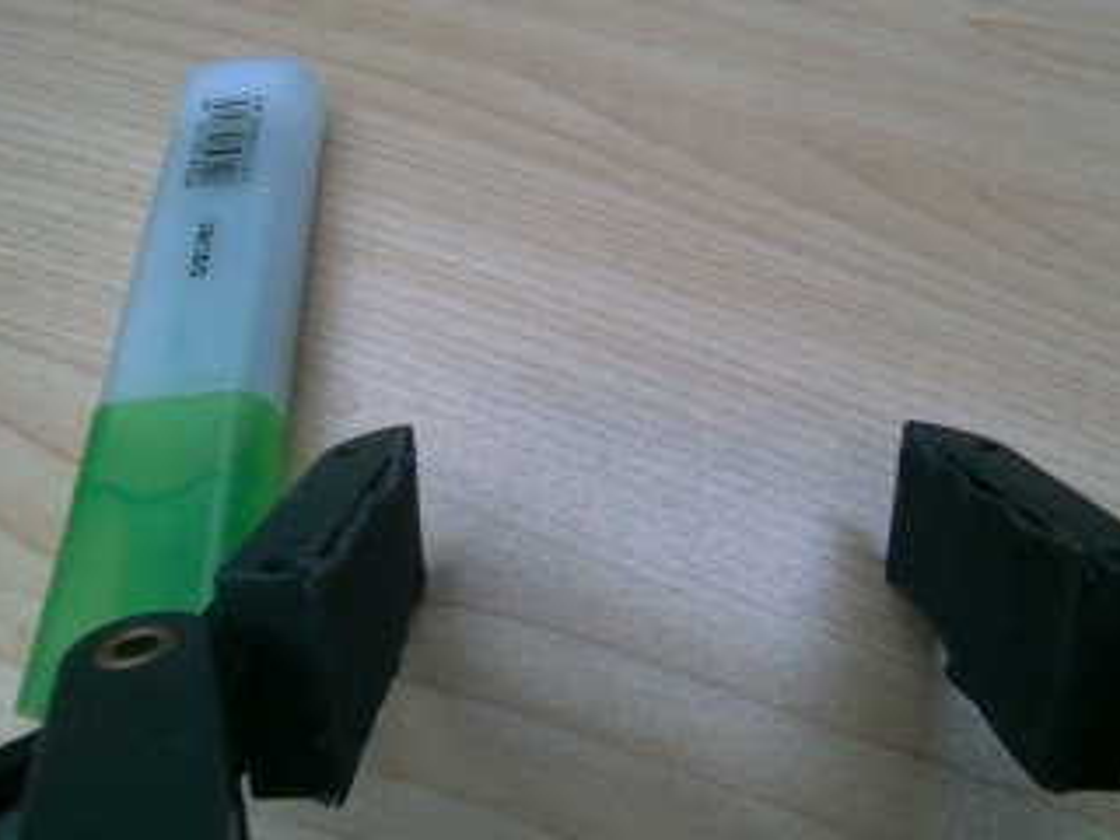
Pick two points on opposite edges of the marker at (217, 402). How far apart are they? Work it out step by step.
Real size ~ 2.4 cm
Opposite edges: (111, 374), (280, 419)
Size in the image = sqrt((280 - 111)**2 + (419 - 374)**2) = 175 px
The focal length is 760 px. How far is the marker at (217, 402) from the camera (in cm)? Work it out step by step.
Depth = focal length * real size / size in the image = 760 * 2.4 / 175 = 10.4 cm
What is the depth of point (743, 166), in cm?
14.9
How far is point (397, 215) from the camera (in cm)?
14.2
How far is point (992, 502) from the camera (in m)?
0.07
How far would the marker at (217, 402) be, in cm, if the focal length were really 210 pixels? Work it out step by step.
Depth = focal length * real size / size in the image = 210 * 2.4 / 175 = 2.9 cm
